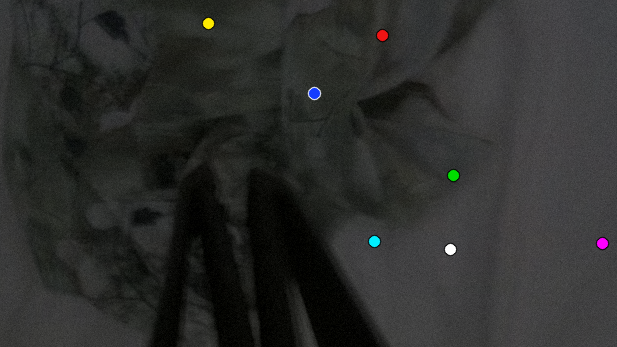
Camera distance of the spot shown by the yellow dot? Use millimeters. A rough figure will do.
403
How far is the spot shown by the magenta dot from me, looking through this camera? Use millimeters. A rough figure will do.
451
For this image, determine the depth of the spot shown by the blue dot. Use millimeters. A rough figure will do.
415
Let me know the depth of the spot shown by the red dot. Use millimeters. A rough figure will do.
412
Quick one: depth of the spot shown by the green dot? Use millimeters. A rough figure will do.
435
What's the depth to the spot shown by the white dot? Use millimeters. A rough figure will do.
461
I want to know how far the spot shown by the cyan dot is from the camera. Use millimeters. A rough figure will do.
466
